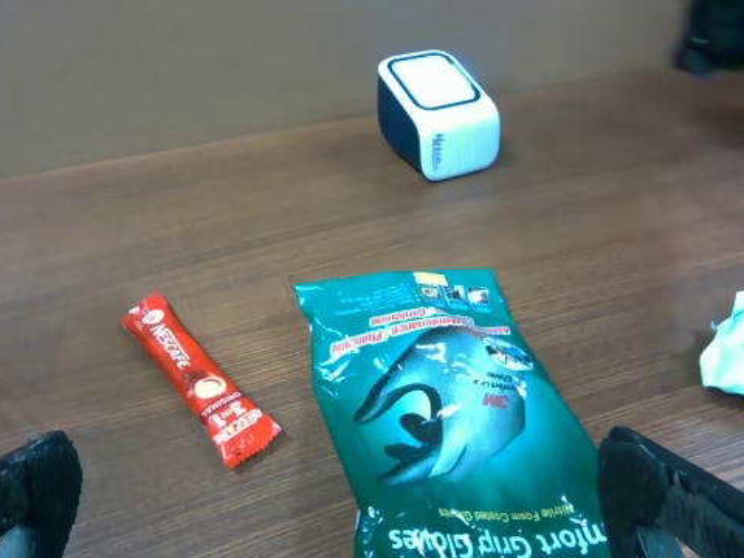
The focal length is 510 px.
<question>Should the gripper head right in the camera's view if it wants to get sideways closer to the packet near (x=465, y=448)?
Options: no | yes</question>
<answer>yes</answer>
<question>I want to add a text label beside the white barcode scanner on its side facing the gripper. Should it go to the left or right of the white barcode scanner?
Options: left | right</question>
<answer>left</answer>
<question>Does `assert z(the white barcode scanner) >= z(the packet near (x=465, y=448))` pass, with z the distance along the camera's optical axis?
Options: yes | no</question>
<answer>yes</answer>
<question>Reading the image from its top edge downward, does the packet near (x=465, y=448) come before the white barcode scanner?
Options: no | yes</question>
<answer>no</answer>
